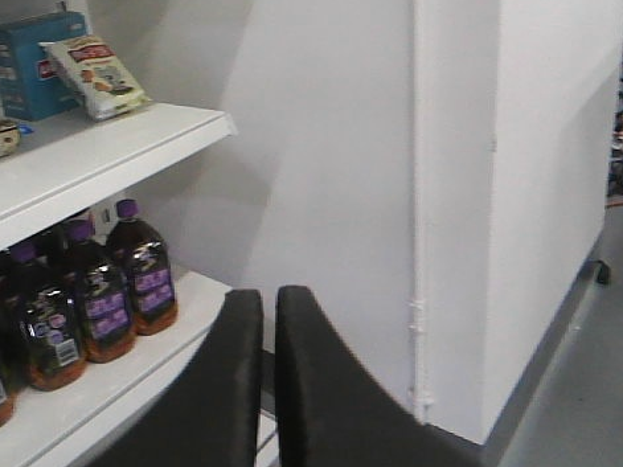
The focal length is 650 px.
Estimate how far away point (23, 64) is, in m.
0.998
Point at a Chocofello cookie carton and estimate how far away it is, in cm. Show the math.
Pixel: (33, 94)
Opposite edges: (31, 19), (52, 114)
Apparent span = √((52 − 31)² + (114 − 19)²) = 97 px
True span ≈ 15.1 cm
Depth = focal length × true span ÷ apparent span = 650 × 15.1 ÷ 97 = 101.2 cm
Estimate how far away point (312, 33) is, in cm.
103.6
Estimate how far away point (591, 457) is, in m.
1.206
